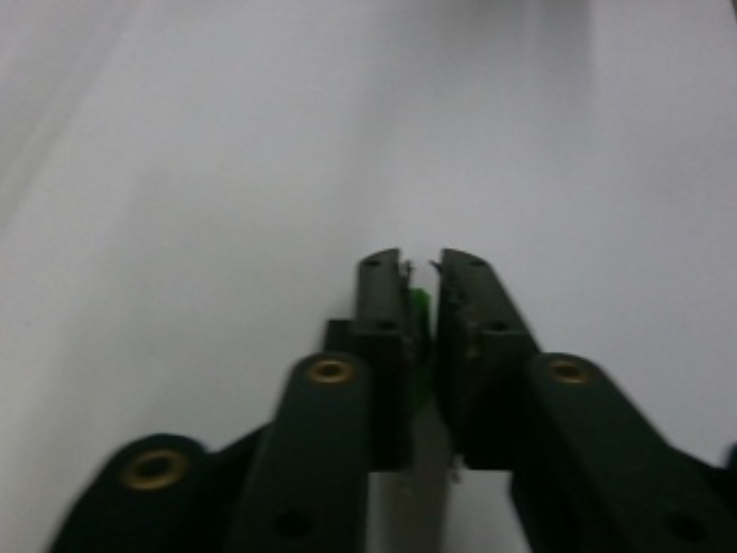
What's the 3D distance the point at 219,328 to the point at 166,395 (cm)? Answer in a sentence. Going straight from the point at 219,328 to the point at 166,395 covers 1.7cm.
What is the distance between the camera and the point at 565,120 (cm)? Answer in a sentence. From the lens, the point at 565,120 is about 14.3cm away.
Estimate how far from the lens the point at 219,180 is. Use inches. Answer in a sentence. The point at 219,180 sits 5.1in from the camera.
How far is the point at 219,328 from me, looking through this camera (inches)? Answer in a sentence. In camera coordinates, the point at 219,328 has a depth of 4.3in.
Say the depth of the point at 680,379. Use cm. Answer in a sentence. The distance from the camera to the point at 680,379 is 10.8cm.
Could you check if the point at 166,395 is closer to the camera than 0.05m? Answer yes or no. No
